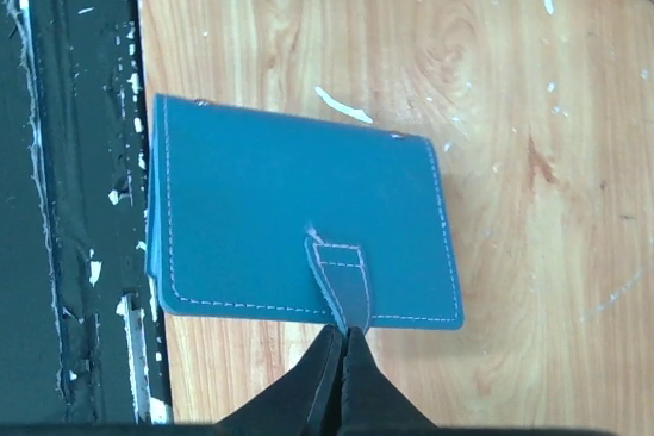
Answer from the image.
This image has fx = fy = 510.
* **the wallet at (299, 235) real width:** 10.0 cm
